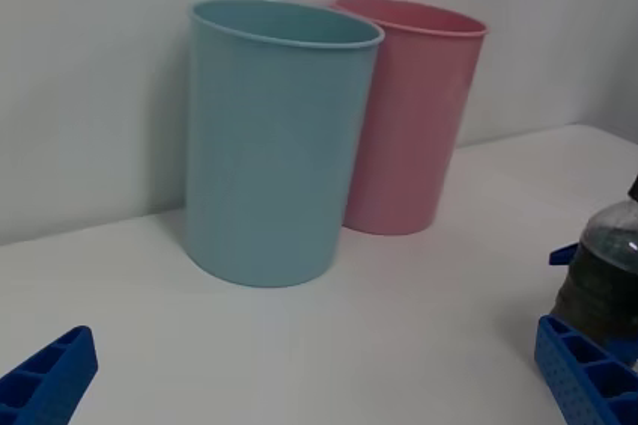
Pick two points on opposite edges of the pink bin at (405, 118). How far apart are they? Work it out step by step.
Physical size ~ 24.9 cm
Opposite edges: (408, 2), (408, 234)
Size in the image = 234 - 2 = 232 px
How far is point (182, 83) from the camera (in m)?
0.536
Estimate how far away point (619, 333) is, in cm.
42.9
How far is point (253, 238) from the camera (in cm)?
47.4
